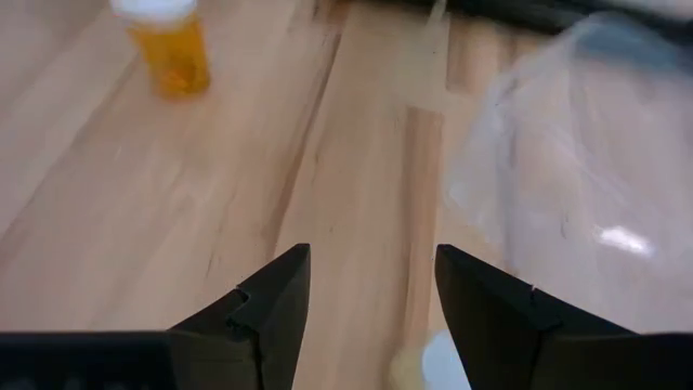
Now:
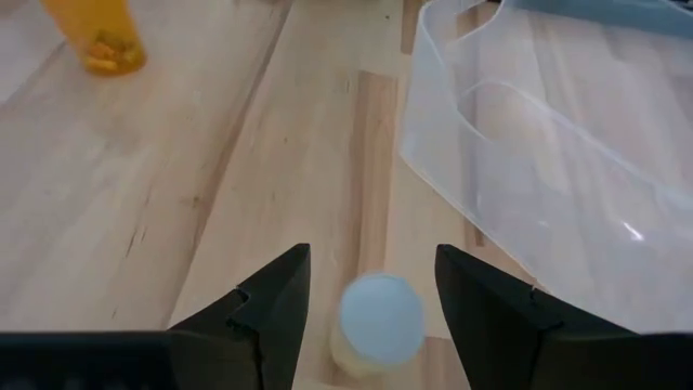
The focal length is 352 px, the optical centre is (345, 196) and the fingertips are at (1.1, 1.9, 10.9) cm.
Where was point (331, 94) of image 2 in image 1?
[383, 128]
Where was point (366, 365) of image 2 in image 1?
out of view
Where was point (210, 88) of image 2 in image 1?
[271, 114]
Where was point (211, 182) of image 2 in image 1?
[276, 213]
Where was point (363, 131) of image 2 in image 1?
[412, 169]
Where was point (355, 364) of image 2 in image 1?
out of view
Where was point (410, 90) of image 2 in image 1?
[455, 129]
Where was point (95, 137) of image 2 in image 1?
[171, 160]
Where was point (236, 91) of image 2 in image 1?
[295, 119]
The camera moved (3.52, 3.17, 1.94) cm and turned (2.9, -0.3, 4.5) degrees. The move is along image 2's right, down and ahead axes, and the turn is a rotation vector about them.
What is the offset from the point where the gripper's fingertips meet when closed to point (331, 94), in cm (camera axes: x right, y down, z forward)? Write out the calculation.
In image 1: (383, 128)
Lens distortion: small
With the camera's turn undone = (383, 128) rotated by (-2.9, 0.3, -4.5) degrees = (380, 143)
Disparity in x = 380 - 331 = 49 px
Pixels from centre = 380 - 345 = 35 px
Depth = (focal length * move right - pixels from centre * move ahead) / disparity = (352 * 3.52 - 35 * 1.94) / 49 = (1239.04 - 67.9) / 49 = 1171.14 / 49 = 23.9 cm
Right of the camera = (x - centre x) * depth / focal length = (331 - 345) * 23.9 / 352 = -1.0 cm
Down from the camera = (y - centre y) * depth / focal length = (94 - 196) * 23.9 / 352 = -6.9 cm
Offset = (right, down, depth) - fingertips = (-1.0, -6.9, 23.9) - (1.1, 1.9, 10.9) = (-2.1, -8.8, 13.0) cm
Between the fingers? no
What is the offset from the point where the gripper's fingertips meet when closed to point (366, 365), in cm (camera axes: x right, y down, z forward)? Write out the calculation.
In image 1: out of view, so can't triangulate
Depth ~ 10.3 cm
Right of the camera = (x - centre x) * depth / focal length = (366 - 345) * 10.3 / 352 = 0.6 cm
Down from the camera = (y - centre y) * depth / focal length = (365 - 196) * 10.3 / 352 = 4.9 cm
Offset = (right, down, depth) - fingertips = (0.6, 4.9, 10.3) - (1.1, 1.9, 10.9) = (-0.5, 3.0, -0.6) cm
Between the fingers? no
